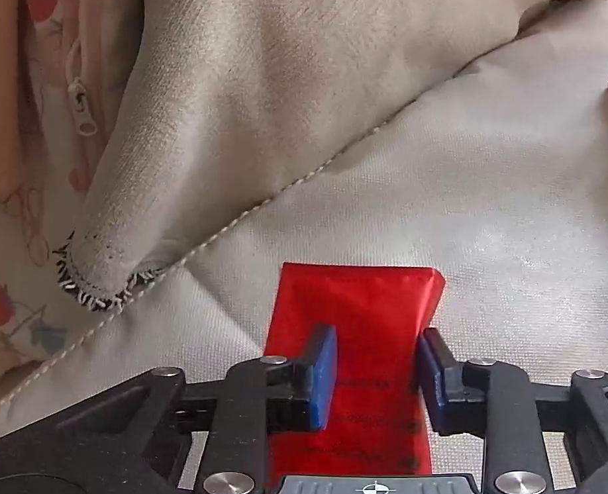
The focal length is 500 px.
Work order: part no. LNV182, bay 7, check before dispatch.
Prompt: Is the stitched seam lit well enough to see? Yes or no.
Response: Yes

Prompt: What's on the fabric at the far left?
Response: It has a printed pattern with reddish and bluish shapes on a pale background.

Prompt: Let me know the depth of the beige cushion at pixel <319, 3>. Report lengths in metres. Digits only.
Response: 0.146

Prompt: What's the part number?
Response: It's LNV182.

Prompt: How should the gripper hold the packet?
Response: Grip it gently by its sides so that it doesn't get crushed or torn.

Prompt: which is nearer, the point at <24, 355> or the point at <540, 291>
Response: point at <540, 291>

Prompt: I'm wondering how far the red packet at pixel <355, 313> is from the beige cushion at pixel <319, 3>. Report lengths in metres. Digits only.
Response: 0.103

